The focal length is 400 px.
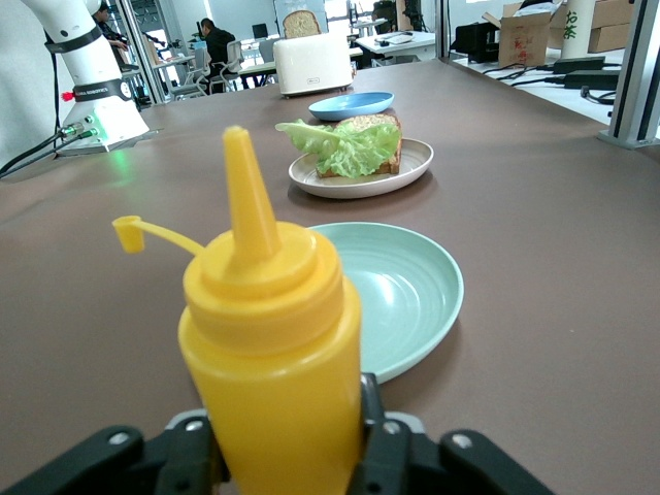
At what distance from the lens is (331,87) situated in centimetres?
122.5

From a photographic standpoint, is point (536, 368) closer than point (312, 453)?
No

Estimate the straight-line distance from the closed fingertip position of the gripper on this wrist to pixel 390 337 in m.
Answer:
0.12

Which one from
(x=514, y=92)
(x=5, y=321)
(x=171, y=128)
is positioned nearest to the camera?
(x=5, y=321)

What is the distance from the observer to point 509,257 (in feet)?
1.12

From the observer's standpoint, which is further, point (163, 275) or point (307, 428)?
point (163, 275)

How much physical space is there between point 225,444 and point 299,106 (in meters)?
1.10

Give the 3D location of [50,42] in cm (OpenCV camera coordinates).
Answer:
(-63.9, -46.7, 89.5)

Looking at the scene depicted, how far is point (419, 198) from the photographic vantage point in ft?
1.55

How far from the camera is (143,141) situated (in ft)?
3.32

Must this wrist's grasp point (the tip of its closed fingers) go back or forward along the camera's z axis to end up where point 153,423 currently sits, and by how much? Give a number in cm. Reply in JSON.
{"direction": "forward", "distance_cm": 8.2}

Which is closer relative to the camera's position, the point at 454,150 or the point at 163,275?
the point at 163,275

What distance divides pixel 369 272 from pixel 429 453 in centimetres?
23.4

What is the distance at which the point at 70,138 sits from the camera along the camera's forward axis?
1009 millimetres

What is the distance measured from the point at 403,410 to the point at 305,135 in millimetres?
431

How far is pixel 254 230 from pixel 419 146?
1.716 ft

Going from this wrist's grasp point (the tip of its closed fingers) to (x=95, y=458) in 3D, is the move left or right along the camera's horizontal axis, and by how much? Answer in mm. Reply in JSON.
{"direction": "left", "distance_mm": 50}

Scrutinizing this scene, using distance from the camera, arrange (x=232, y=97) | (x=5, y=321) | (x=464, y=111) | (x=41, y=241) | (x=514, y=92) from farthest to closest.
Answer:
(x=232, y=97) → (x=514, y=92) → (x=464, y=111) → (x=41, y=241) → (x=5, y=321)

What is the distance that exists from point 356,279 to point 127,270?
0.835ft

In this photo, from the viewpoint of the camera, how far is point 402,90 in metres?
1.09

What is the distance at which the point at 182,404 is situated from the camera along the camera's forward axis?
255 millimetres

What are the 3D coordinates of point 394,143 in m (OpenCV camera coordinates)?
(0.084, -0.143, 0.543)

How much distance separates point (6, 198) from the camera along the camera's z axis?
0.74 meters

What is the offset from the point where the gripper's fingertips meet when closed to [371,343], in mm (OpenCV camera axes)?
(37, 3, 103)

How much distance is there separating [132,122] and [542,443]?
1.13 metres

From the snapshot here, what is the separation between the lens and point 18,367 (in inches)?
12.29

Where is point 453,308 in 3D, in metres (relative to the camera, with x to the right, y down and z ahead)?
(0.078, 0.039, 0.259)
